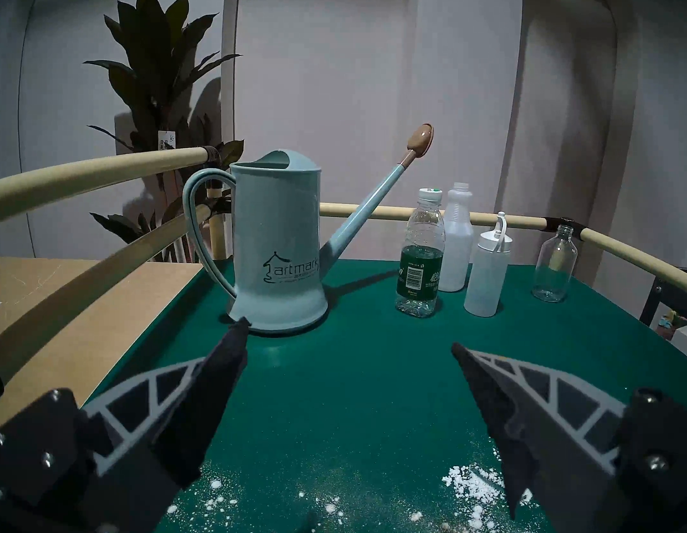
For this image, is point (343, 289) less than 0.4 metres away from the camera?
No
Please report the distance between the lens and point (598, 49). [m]
Approximately 1.386 metres
Now find how far point (400, 493) is from point (118, 277). [m]
Approximately 0.325 metres
Along the viewing direction, how far away is point (400, 493) (m)?
Approximately 0.216 metres
